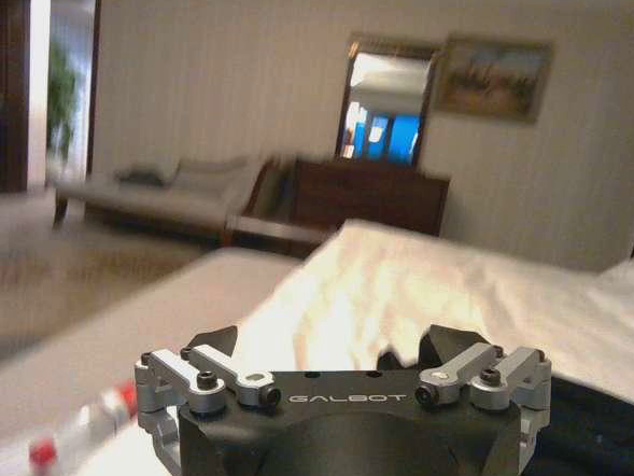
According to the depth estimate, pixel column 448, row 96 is 3.25 m from the camera.
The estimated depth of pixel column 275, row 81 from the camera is 3.43 m.
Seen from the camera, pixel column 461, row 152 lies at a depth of 3.31 m.
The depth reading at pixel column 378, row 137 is 3.36 m.
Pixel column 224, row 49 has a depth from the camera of 3.45 m.
